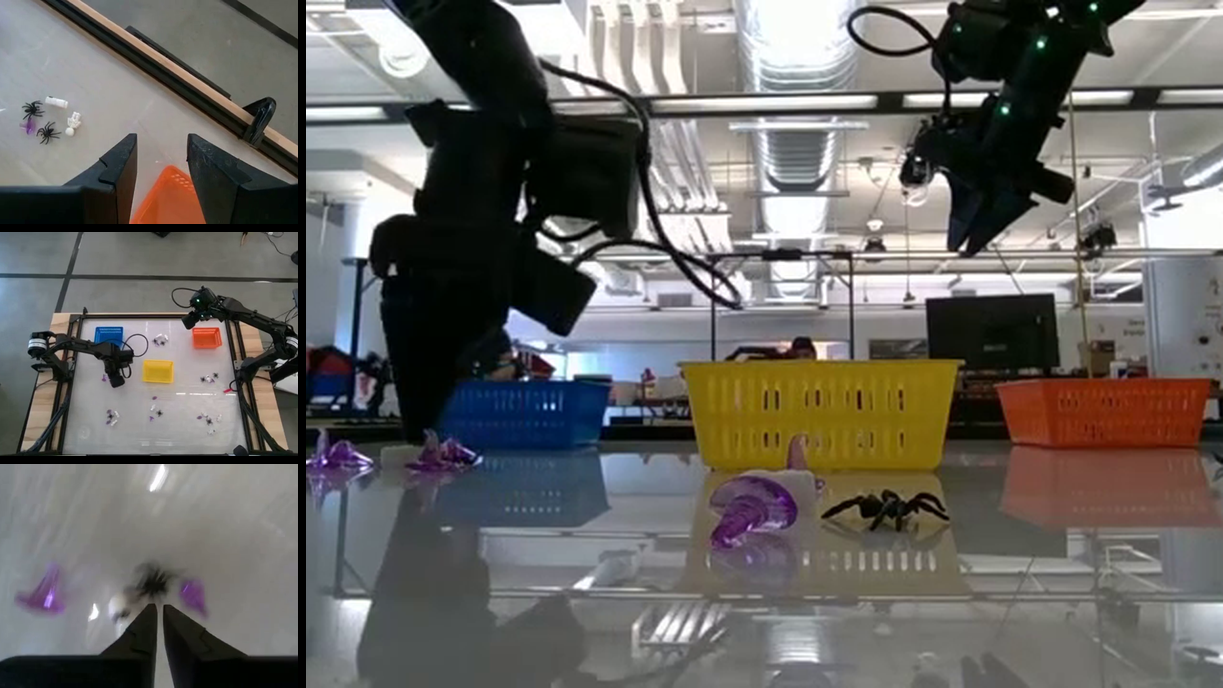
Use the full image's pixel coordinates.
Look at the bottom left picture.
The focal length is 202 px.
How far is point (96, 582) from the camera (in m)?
0.11
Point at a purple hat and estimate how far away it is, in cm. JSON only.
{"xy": [43, 593], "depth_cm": 10.9}
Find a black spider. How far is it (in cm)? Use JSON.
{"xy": [153, 580], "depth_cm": 11.6}
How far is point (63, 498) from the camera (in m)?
0.09
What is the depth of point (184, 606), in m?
0.13
